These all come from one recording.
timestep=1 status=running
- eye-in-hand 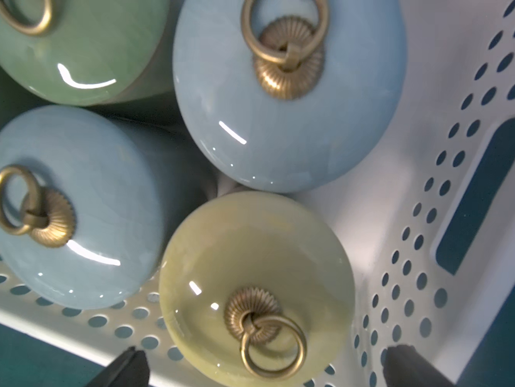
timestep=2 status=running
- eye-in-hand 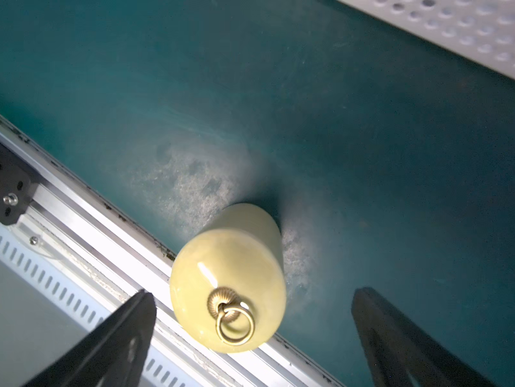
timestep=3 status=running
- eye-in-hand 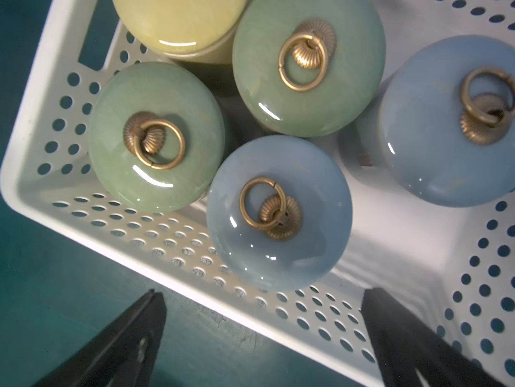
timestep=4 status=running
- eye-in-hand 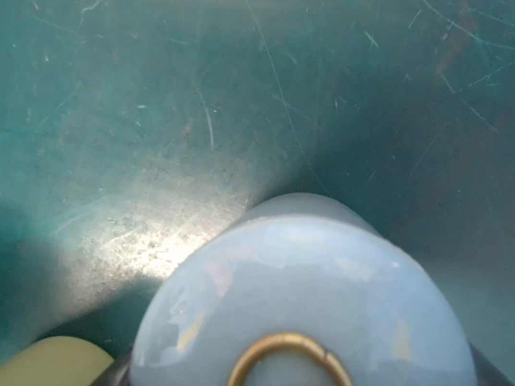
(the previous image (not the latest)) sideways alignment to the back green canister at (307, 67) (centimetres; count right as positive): +2.2
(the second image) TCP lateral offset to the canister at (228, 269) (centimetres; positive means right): -1.4
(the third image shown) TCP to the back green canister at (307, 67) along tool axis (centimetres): 5.6
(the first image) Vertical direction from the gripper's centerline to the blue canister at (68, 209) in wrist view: up
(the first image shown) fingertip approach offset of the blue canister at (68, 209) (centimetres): 2.3
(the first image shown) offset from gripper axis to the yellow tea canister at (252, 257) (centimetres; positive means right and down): [-0.4, -3.4]
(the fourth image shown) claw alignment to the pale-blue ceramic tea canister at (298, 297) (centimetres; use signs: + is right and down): [+0.3, -3.7]
